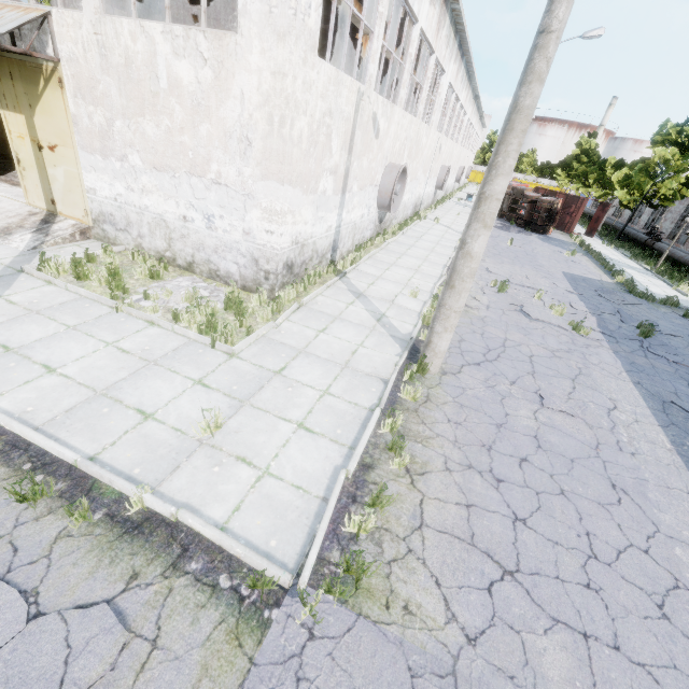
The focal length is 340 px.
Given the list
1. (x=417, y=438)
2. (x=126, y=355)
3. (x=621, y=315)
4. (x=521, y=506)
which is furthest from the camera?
(x=621, y=315)

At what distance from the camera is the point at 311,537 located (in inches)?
160

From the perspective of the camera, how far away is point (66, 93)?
880cm

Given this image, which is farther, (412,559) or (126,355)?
(126,355)

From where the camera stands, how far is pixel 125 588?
10.9 ft

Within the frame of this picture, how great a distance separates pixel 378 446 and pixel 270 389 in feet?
7.07

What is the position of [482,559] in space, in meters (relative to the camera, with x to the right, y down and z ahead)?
(1.68, 2.62, 4.20)

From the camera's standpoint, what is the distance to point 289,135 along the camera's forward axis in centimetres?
732

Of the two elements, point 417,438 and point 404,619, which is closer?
point 404,619

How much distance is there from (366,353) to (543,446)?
3799mm

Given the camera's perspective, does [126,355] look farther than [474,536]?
Yes

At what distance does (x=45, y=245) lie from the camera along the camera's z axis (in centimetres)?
960

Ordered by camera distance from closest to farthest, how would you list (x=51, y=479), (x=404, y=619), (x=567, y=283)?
(x=404, y=619) → (x=51, y=479) → (x=567, y=283)

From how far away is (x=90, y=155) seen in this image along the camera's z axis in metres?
9.38

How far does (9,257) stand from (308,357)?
8.25 metres

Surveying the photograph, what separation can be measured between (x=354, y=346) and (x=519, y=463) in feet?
13.1

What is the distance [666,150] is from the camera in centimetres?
2694

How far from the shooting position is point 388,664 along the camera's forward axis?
10.5 feet

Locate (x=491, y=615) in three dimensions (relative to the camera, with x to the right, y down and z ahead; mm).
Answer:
(1574, 2900, 3689)

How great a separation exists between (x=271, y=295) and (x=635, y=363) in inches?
413

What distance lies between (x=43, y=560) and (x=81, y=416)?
2.07m

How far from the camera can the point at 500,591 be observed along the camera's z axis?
391 cm

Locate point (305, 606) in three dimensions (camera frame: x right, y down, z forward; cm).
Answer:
(-39, 260, 342)
